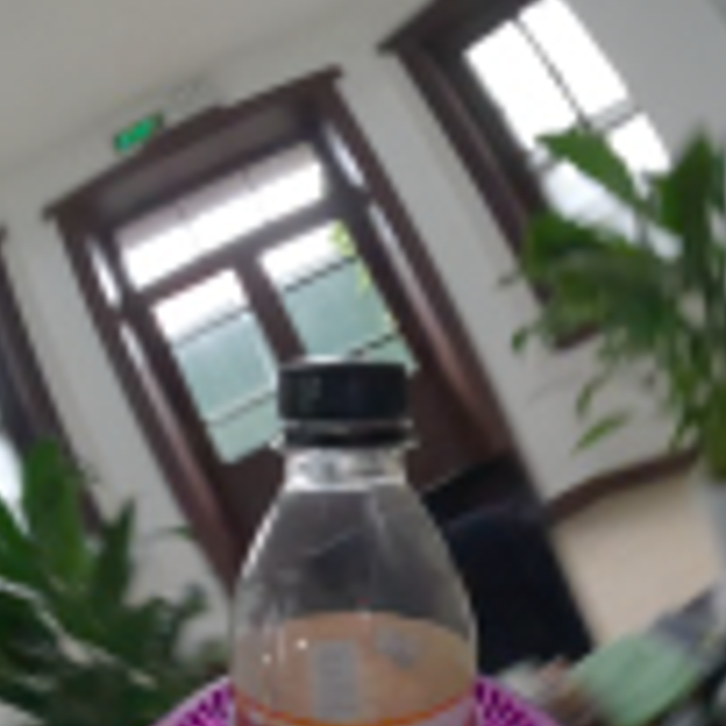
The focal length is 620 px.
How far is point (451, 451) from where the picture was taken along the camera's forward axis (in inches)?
148.24

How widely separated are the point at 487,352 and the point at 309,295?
118.9cm

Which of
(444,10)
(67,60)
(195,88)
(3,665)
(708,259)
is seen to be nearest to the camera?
(3,665)

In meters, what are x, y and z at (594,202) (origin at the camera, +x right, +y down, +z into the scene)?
(1.289, -0.916, 3.240)

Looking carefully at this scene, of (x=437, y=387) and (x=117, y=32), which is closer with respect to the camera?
(x=117, y=32)

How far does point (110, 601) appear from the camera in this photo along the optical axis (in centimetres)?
51.6

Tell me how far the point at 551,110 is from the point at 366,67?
3.890ft

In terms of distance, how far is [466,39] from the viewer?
11.720 ft

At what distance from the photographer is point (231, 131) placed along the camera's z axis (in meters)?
3.648

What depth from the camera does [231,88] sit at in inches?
142.56

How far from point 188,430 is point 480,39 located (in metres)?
3.149

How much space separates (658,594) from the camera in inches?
78.40

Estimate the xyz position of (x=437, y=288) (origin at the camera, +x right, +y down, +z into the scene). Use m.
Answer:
(0.429, -0.435, 3.555)

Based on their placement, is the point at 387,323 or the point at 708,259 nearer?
the point at 708,259

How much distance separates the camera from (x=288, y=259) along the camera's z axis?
3971 millimetres

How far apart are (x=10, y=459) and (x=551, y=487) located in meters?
3.303

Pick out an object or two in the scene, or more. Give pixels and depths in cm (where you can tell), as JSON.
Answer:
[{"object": "clear plastic bottle", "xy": [352, 665]}, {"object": "dark-framed door", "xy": [252, 295], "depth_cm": 393.4}, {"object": "leafy plant", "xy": [32, 580], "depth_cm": 51.0}]

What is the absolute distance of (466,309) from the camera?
3.572 metres
